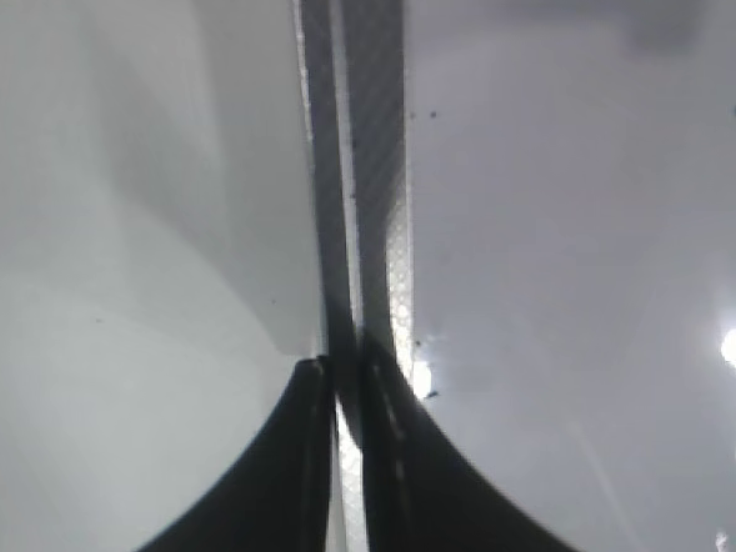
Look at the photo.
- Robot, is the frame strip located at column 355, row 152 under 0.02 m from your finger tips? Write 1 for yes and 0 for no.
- 0
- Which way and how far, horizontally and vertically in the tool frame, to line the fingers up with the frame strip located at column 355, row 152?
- right 0.001 m and up 0.051 m
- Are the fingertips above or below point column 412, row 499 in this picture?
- above
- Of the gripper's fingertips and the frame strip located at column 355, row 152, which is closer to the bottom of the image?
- the gripper's fingertips
